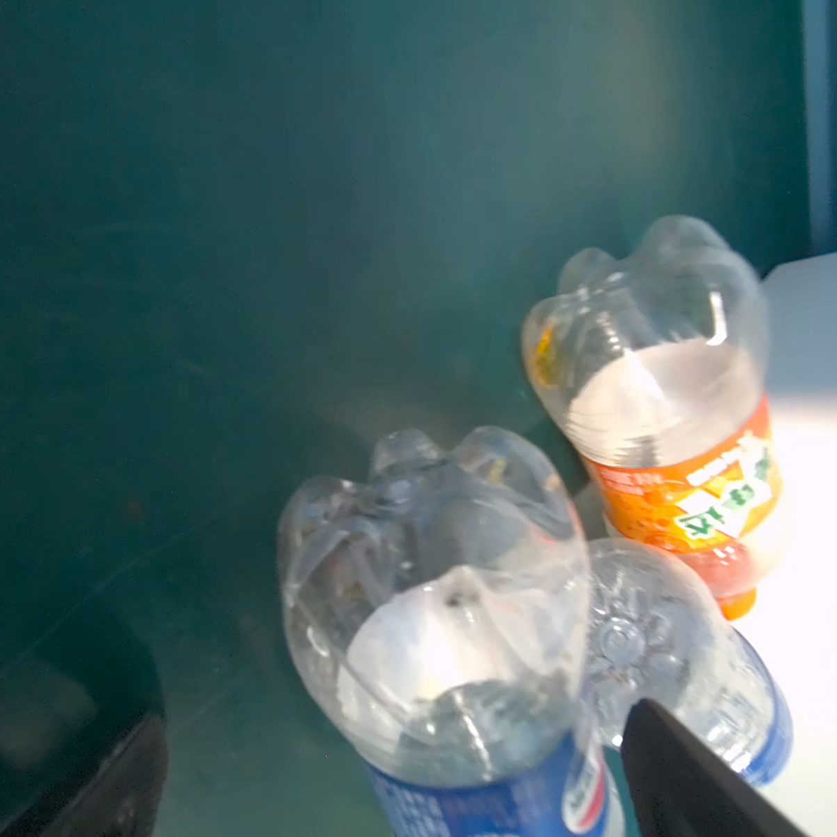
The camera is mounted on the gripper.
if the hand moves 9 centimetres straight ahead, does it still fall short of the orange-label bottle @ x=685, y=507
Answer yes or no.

no

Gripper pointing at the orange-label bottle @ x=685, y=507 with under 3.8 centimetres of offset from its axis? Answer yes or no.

no

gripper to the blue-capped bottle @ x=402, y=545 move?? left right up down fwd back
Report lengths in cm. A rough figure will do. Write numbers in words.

right zero centimetres; up four centimetres; forward zero centimetres

